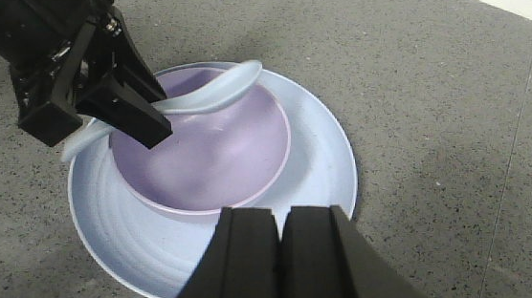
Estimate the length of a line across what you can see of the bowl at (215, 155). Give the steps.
Real span ≈ 12.5 cm
Edge pixels: (127, 185), (289, 132)
Apparent span = sqrt((289 - 127)^2 + (185 - 132)^2) = 170 px
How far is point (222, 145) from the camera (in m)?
0.408
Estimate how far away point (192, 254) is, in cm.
35.3
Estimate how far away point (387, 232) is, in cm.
38.9
